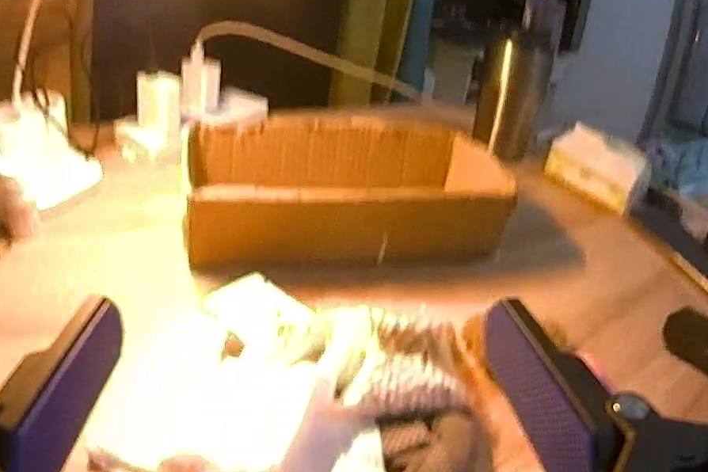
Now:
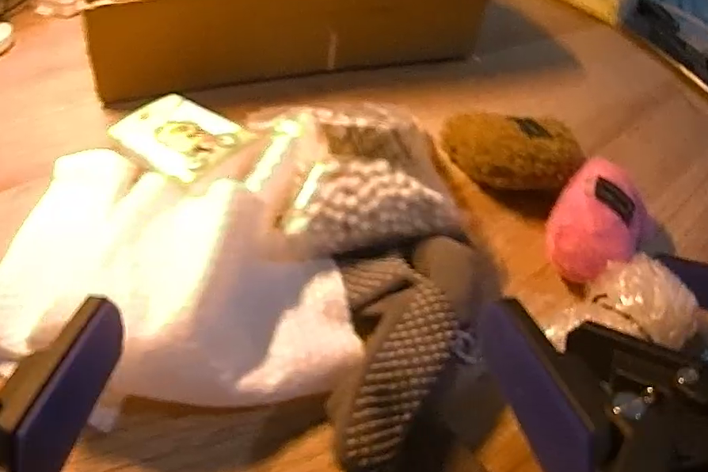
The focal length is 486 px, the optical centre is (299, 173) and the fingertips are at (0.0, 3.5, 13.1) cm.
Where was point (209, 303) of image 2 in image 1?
[294, 449]
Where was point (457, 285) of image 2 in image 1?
[460, 448]
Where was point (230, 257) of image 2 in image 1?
[304, 416]
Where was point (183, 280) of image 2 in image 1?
[269, 428]
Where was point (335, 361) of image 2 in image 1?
out of view
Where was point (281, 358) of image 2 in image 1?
out of view
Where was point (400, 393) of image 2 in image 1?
out of view
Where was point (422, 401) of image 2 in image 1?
out of view
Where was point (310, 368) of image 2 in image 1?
out of view
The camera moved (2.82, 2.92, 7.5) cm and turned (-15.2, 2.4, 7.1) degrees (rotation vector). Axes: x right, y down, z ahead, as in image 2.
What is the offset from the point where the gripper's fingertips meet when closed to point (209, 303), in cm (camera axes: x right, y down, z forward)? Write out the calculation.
In image 1: (294, 449)
Lens distortion: too large to triangulate
Estimated depth ≈ 14.2 cm
Right of the camera ≈ -2.7 cm
Down from the camera ≈ 4.0 cm
From the fingertips = (right, down, depth) − fingertips = (-2.7, 4.0, 14.2) − (0.0, 3.5, 13.1) = (-2.7, 0.5, 1.1) cm
Between the fingers? maybe
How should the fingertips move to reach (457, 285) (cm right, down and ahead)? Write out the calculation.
In image 1: (460, 448)
Lens distortion: too large to triangulate
Estimated depth ≈ 15.8 cm
Right of the camera ≈ 5.5 cm
Down from the camera ≈ 3.9 cm
From the fingertips = (right, down, depth) − fingertips = (5.5, 3.9, 15.8) − (0.0, 3.5, 13.1) = (5.5, 0.4, 2.7) cm
Between the fingers? no
